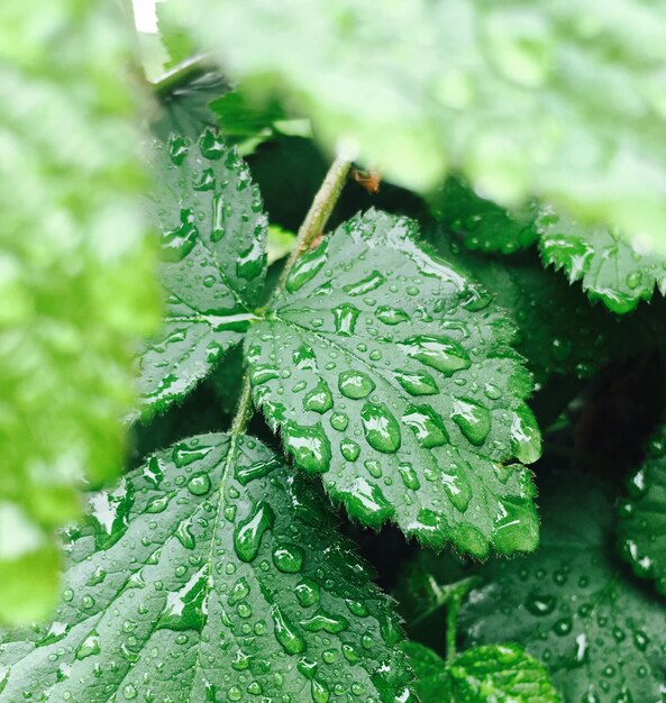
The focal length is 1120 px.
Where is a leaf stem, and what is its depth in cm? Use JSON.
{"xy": [318, 212], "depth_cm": 16.7}
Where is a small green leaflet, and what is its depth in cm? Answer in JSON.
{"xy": [401, 390], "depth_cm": 14.2}
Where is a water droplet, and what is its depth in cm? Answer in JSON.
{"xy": [437, 353], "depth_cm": 14.4}
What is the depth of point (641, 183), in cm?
7.4
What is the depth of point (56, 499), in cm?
7.5
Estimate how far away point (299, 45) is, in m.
0.076
